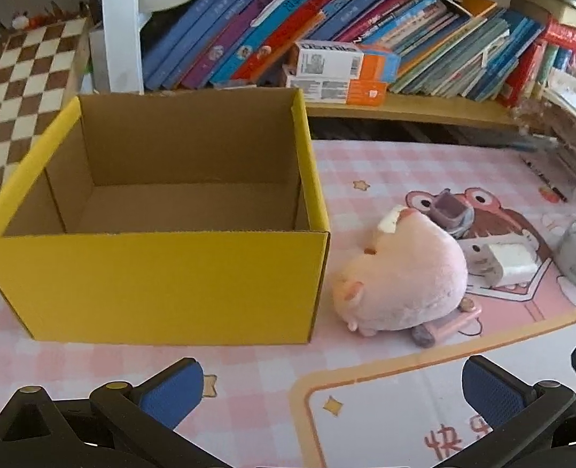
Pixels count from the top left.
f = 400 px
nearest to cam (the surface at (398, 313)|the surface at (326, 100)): The surface at (398, 313).
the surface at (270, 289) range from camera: 25 centimetres.
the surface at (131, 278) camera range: 24 centimetres.
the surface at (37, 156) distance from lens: 29 centimetres.
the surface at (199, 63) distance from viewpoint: 52 centimetres.
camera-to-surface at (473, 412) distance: 26 centimetres.
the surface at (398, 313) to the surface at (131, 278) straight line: 19 centimetres.
